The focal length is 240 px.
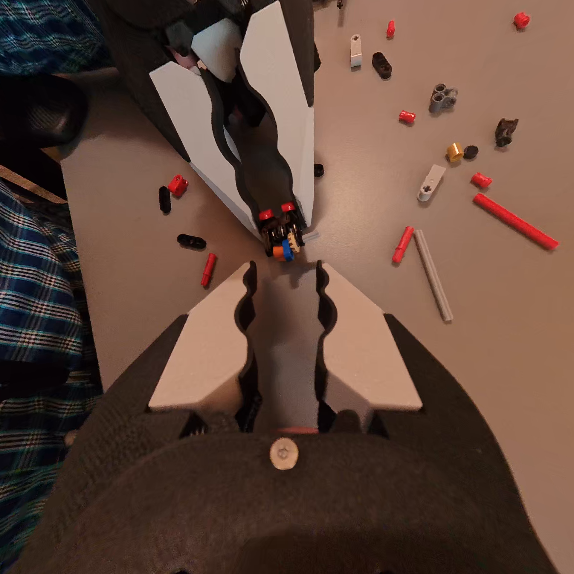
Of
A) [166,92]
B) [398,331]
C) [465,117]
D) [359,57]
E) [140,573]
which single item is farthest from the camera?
[359,57]

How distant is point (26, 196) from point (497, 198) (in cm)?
106.4

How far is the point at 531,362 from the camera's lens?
12.2 centimetres

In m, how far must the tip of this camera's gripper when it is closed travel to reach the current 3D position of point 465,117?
0.154

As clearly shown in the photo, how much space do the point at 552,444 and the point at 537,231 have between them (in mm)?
106

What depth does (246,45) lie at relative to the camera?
0.111 meters

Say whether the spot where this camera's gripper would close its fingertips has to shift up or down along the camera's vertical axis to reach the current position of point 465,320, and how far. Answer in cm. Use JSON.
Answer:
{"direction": "down", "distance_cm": 3.3}

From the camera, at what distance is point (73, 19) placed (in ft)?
0.637

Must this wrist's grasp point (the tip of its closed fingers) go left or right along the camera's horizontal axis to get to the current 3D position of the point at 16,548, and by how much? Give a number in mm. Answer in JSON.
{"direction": "left", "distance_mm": 183}

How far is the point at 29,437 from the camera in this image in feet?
0.479

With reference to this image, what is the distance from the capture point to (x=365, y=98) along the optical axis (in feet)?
0.595

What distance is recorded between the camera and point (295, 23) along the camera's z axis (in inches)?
4.22

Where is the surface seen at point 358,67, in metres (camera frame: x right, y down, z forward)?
(0.056, -0.172, 0.189)

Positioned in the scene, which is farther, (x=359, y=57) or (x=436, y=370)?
(x=359, y=57)

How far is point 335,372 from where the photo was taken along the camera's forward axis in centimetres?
7.1

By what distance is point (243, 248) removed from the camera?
17.4 cm

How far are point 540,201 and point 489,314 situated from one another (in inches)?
2.89

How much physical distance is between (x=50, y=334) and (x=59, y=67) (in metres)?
0.263

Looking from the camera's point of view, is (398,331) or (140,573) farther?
(398,331)

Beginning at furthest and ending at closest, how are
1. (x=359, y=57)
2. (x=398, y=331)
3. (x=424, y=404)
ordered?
(x=359, y=57), (x=398, y=331), (x=424, y=404)

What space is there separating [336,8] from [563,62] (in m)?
0.175

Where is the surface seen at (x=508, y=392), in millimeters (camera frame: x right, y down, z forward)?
(111, 53, 121)

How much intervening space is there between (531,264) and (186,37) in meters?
0.211

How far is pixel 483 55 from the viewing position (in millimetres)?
168

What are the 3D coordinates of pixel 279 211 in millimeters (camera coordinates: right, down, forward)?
(-6, -55, 174)

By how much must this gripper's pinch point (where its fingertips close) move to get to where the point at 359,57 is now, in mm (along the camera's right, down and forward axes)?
(54, -159, 30)
